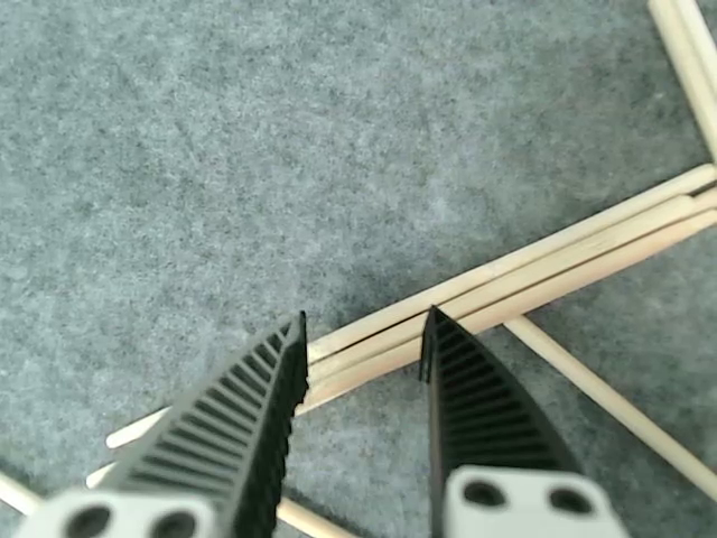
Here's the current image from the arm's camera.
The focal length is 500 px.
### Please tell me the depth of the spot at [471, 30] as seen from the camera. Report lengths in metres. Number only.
0.16

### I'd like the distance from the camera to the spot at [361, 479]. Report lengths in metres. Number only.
0.15

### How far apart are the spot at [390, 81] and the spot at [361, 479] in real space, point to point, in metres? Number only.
0.12

